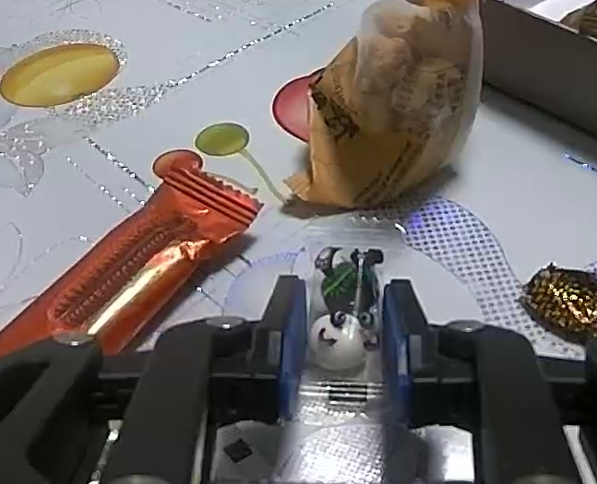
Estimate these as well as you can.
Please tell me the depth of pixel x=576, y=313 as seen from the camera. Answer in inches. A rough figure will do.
6
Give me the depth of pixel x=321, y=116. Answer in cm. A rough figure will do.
21
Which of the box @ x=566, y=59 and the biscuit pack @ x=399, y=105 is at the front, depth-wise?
biscuit pack
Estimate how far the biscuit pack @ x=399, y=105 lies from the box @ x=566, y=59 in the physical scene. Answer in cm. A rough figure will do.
7
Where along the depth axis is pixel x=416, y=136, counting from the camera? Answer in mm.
196
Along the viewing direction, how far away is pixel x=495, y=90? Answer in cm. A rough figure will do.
25
